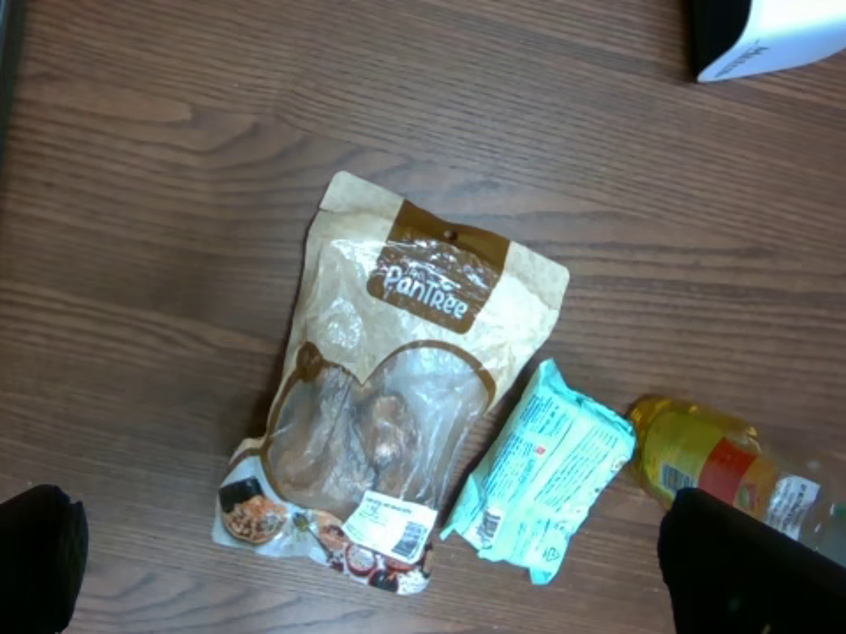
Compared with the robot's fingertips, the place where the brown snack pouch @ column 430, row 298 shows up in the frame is higher.
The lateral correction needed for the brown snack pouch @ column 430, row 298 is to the right.
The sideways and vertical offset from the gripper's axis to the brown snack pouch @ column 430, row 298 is 46 millimetres to the right and 65 millimetres down.
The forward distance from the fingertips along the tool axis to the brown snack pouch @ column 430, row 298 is 236 millimetres.
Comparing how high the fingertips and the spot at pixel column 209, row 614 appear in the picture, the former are higher.
